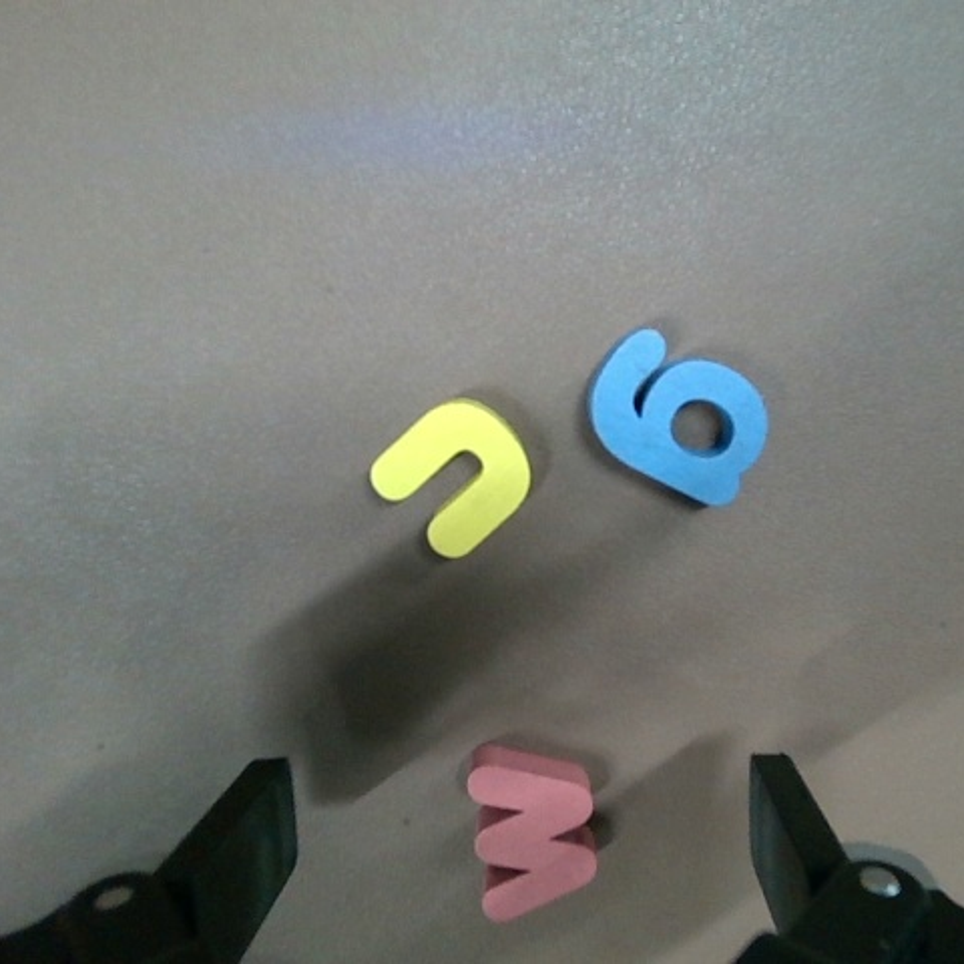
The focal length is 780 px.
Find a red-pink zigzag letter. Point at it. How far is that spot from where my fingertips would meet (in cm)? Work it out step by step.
Where the fingertips would meet: at (523, 768), depth ≈ 16.4 cm
Red-pink zigzag letter: at (537, 848), depth ≈ 15.8 cm
Ahead = object depth - fingertip depth = 15.8 - 16.4 = -0.6 cm
Right of the fingertips ≈ 0.3 cm
Down from the fingertips ≈ 1.4 cm
Total distance = √(ahead² + right² + down²) = √((-0.6)² + 0.3² + 1.4²) = 1.6 cm
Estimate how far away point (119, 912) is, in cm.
9.9
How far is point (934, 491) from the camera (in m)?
0.155
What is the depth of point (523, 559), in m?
0.150
